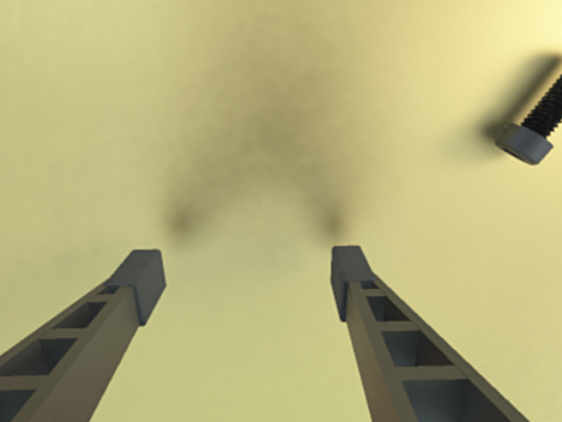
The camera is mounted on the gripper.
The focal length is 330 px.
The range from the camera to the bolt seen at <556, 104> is 0.08m.
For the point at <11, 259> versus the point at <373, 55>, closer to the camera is the point at <373, 55>.
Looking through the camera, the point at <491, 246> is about 0.11m away.
